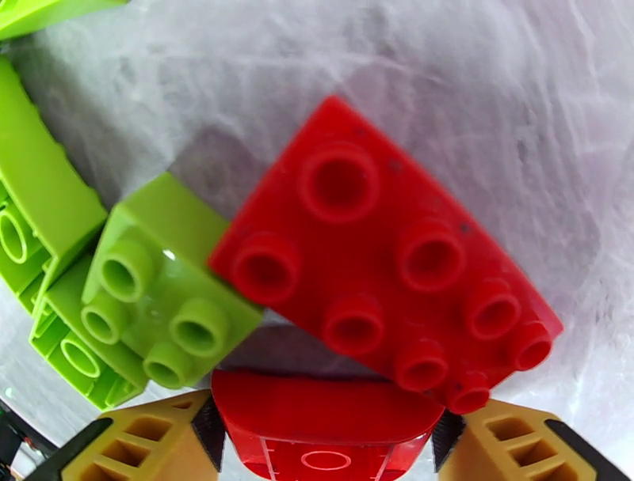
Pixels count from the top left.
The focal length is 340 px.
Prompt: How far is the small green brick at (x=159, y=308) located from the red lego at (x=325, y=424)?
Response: Roughly 4.5 cm

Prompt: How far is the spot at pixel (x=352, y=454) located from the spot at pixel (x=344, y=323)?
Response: Roughly 5.3 cm

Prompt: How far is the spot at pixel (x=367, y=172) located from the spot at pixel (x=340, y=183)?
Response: Roughly 0.5 cm

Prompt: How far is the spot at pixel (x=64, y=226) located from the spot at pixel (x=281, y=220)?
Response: Roughly 4.8 cm

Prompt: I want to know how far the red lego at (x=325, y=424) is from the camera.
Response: Roughly 6.9 cm

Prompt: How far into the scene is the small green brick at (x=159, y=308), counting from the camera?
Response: Roughly 5.4 cm

